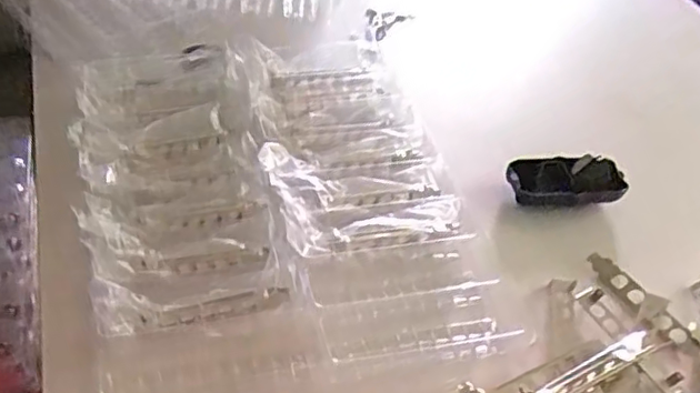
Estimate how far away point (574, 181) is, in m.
0.62
